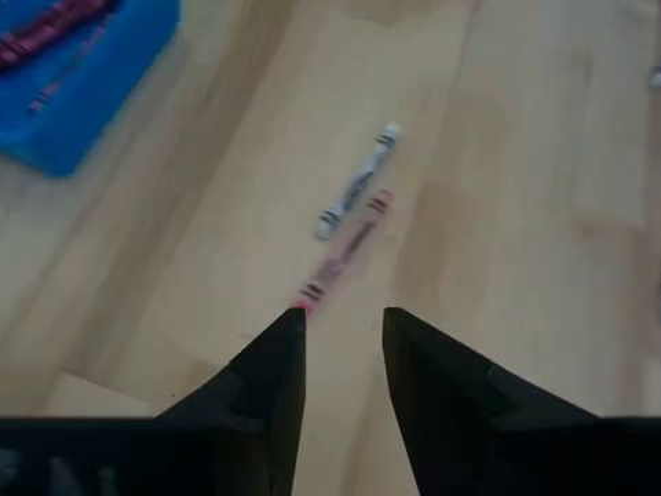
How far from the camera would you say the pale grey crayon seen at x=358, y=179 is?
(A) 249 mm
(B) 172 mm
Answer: (A) 249 mm
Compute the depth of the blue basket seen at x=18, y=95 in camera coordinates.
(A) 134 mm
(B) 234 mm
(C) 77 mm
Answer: (B) 234 mm
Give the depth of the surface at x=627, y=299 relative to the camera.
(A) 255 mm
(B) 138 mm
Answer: (A) 255 mm
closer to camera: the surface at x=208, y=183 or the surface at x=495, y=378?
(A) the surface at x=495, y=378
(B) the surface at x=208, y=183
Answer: (A) the surface at x=495, y=378
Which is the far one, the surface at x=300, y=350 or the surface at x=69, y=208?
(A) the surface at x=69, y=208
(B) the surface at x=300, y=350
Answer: (A) the surface at x=69, y=208
